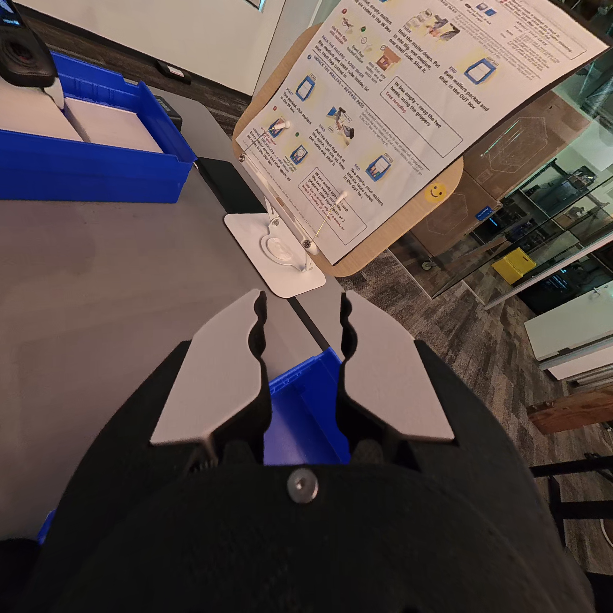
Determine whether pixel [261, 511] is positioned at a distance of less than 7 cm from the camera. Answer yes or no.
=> Yes
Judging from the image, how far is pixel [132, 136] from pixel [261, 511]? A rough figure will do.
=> Approximately 59 cm
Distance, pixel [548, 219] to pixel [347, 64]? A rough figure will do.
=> Approximately 576 cm
